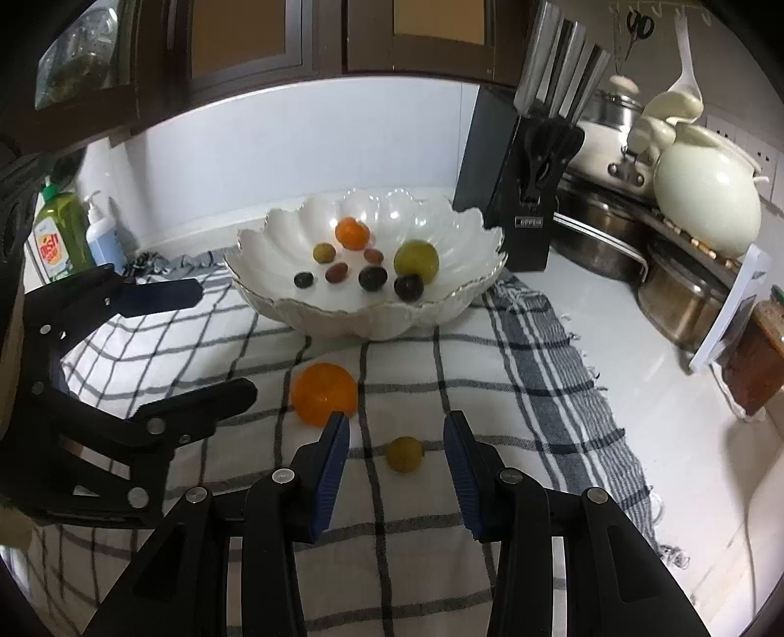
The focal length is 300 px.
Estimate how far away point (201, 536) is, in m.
0.049
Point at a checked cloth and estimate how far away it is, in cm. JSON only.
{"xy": [514, 392], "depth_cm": 22.4}
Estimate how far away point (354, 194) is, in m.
0.396
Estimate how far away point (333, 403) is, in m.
0.188
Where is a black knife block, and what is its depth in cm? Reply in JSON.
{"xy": [509, 196], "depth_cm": 30.5}
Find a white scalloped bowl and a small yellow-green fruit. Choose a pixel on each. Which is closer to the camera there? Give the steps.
White scalloped bowl: at (274, 230), depth ≈ 34.2 cm
Small yellow-green fruit: at (404, 454), depth ≈ 17.1 cm
Compare the depths: 17.1 < 34.2
Answer: small yellow-green fruit
